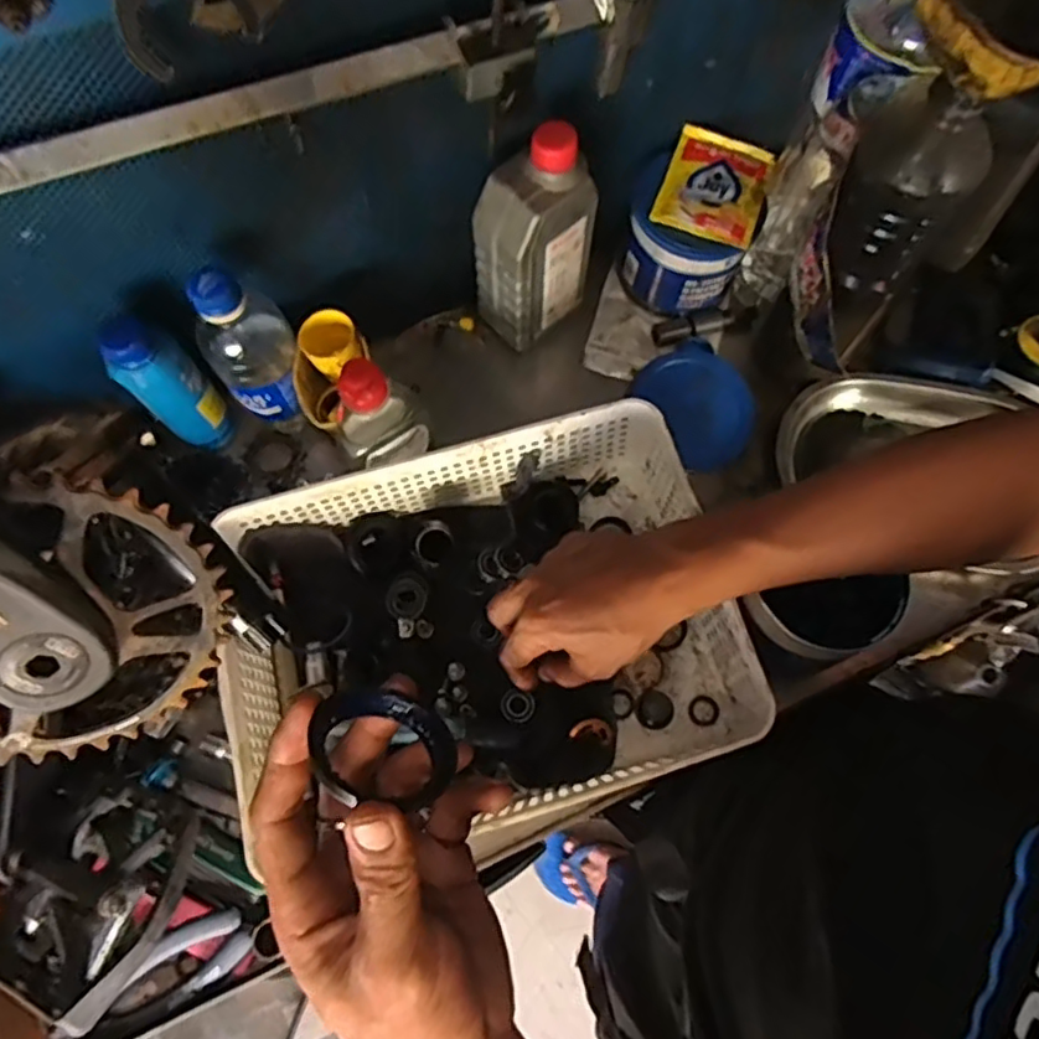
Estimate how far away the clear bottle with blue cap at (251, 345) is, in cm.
53.5
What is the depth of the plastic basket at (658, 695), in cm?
51.5
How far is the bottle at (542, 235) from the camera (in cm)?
56.1
